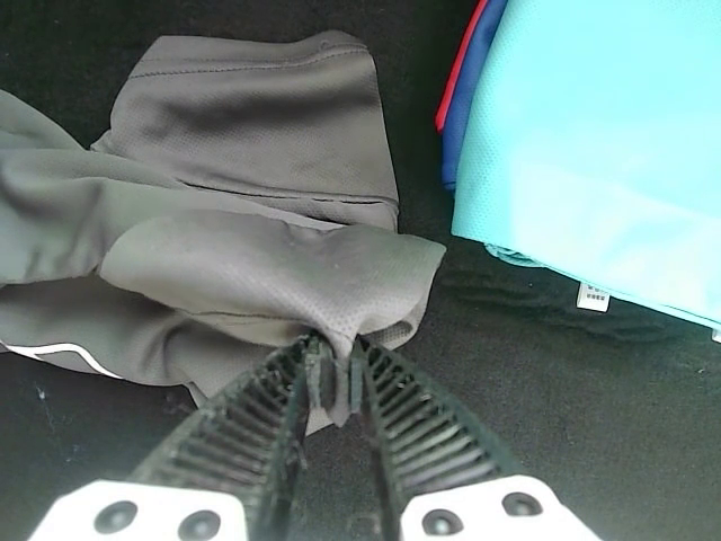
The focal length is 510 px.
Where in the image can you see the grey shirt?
(259, 259)

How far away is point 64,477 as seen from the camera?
24.9 cm

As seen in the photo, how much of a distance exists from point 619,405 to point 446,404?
201mm

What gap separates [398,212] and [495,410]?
11.0 cm

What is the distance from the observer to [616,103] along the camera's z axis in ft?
0.64

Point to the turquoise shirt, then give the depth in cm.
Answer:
(597, 147), 19.2 cm

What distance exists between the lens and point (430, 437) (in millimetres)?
92

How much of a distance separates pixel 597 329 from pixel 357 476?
0.14 m

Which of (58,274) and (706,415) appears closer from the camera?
(58,274)

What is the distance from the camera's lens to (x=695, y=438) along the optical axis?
26.2 centimetres

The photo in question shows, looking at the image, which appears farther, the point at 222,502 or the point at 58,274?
the point at 58,274

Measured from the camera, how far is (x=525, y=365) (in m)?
0.26

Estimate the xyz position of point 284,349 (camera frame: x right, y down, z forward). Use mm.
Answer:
(-17, 21, 123)

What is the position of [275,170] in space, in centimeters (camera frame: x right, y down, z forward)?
(-3.6, -4.2, 23.0)

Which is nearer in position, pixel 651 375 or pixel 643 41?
pixel 643 41

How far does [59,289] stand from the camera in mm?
199

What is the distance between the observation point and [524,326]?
0.25 meters

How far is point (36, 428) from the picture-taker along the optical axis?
24.7 centimetres

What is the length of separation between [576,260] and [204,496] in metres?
0.16
